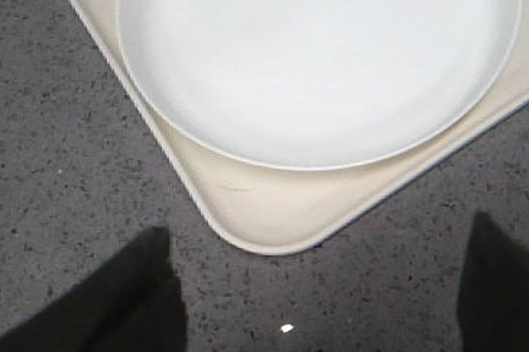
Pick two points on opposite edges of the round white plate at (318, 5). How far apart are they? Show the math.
Real size ≈ 18.0 cm
Edge pixels: (119, 6), (519, 6)
Apparent size = 519 − 119 = 400 px
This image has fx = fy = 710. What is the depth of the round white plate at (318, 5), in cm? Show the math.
Depth = focal length × real size / apparent size = 710 × 18.0 / 400 = 31.9 cm
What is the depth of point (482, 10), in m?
0.325
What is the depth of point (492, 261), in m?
0.108
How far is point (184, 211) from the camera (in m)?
0.295
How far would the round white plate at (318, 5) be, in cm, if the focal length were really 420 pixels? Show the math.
Depth = focal length × real size / apparent size = 420 × 18.0 / 400 = 18.9 cm
